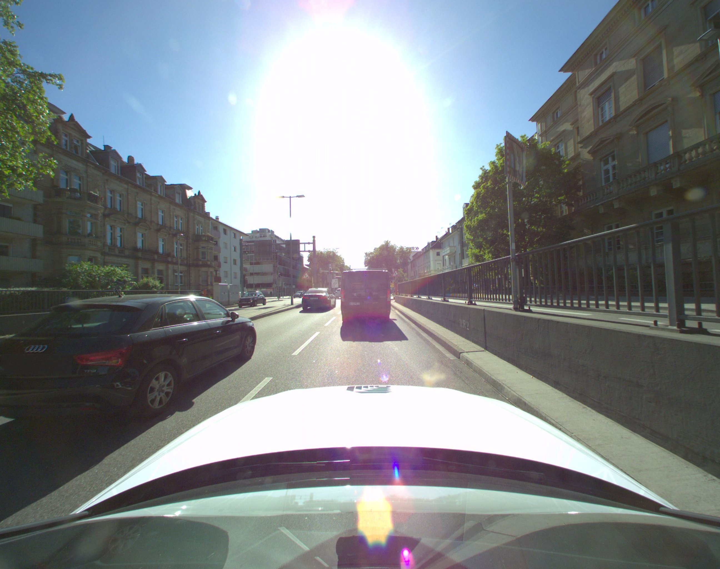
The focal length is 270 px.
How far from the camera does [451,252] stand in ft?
169

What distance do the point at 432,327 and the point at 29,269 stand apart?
101ft

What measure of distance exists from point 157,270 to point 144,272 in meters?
1.79

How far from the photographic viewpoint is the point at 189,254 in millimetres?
41381

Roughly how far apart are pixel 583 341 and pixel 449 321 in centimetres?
491

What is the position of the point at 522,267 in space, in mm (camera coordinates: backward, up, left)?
(-4702, 273, -2753)

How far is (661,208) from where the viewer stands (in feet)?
46.1

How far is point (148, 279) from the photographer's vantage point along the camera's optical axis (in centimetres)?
3007

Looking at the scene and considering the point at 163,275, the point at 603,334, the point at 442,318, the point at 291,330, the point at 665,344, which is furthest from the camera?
the point at 163,275

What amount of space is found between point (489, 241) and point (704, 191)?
11706 mm

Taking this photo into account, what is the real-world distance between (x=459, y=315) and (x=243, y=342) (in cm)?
516

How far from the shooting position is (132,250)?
104 ft

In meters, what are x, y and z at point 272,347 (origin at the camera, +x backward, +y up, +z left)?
(-6.87, -1.61, 2.35)

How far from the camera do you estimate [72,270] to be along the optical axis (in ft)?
71.6

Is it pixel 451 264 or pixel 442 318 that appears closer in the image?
pixel 442 318

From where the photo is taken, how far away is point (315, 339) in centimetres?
759

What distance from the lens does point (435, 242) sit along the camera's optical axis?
246 feet

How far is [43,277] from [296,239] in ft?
70.2

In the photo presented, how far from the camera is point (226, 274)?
173ft

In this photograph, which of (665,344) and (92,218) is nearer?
(665,344)

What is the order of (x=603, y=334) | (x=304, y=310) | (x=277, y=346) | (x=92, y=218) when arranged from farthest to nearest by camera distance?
(x=92, y=218) > (x=304, y=310) > (x=277, y=346) > (x=603, y=334)

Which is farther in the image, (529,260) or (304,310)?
(304,310)

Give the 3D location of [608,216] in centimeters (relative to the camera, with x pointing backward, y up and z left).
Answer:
(-1698, 412, -1532)
